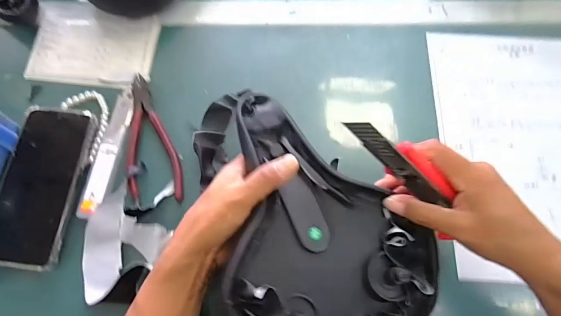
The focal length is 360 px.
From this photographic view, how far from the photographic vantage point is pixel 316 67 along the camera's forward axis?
0.439 meters

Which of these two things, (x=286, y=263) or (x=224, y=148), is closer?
(x=286, y=263)

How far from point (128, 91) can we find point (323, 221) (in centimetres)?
27.4

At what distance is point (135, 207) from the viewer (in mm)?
352

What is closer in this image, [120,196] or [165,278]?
[165,278]

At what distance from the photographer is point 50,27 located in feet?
1.490

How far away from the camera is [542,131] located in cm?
42.7

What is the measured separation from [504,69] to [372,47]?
0.162 metres

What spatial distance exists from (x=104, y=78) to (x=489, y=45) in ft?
1.575

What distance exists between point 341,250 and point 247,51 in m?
0.269

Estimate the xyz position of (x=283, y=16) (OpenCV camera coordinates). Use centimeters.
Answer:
(0.3, -18.4, 46.3)

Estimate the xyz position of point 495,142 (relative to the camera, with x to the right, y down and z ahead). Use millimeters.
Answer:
(242, -17, 416)

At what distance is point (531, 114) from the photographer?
1.428 ft

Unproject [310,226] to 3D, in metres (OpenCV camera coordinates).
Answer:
(0.026, 0.059, 0.310)

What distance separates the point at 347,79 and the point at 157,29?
249 mm

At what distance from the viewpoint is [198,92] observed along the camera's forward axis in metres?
0.420

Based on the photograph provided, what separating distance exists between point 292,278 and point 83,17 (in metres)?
0.472

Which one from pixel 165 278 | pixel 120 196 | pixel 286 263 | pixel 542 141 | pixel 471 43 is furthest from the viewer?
pixel 471 43

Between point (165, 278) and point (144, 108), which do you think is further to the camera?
point (144, 108)

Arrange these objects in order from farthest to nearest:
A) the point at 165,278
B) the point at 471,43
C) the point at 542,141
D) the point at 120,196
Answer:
the point at 471,43 > the point at 542,141 > the point at 120,196 > the point at 165,278

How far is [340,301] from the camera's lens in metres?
0.303

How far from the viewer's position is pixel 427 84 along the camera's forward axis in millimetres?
442

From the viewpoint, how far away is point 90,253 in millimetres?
342
